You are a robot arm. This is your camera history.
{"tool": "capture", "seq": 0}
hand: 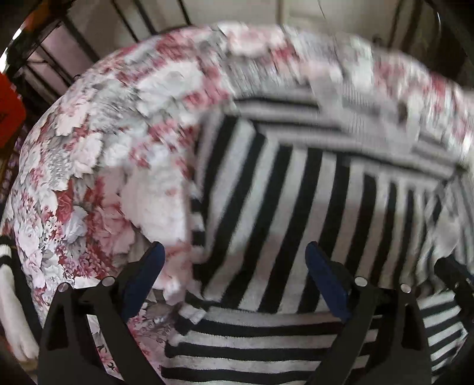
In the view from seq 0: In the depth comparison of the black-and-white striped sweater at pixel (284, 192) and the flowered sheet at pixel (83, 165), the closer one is the black-and-white striped sweater.
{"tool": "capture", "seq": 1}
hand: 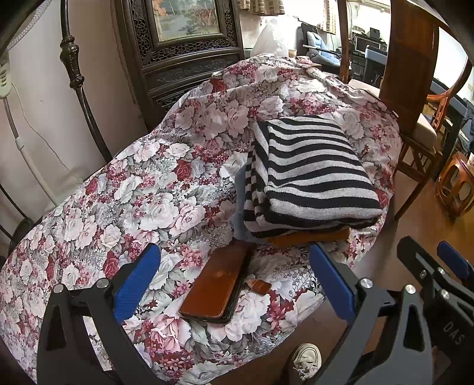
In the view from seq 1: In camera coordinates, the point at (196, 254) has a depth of 34 centimetres.
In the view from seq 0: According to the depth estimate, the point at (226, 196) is 14 centimetres from the camera.
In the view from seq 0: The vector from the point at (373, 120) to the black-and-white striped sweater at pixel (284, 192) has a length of 14 centimetres.
